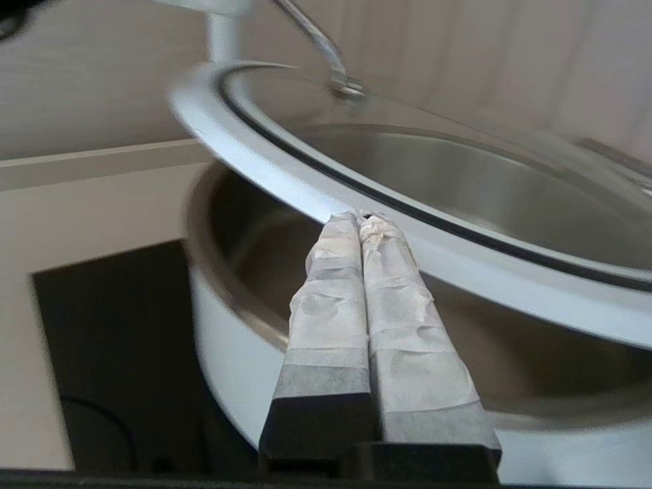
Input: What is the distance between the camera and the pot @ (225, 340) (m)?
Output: 0.219
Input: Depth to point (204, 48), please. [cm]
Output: 56.3
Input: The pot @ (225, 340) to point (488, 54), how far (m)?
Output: 0.438
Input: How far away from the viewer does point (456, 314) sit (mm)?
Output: 362
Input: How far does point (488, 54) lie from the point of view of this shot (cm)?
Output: 48.5
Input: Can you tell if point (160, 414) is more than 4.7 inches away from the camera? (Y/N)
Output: Y
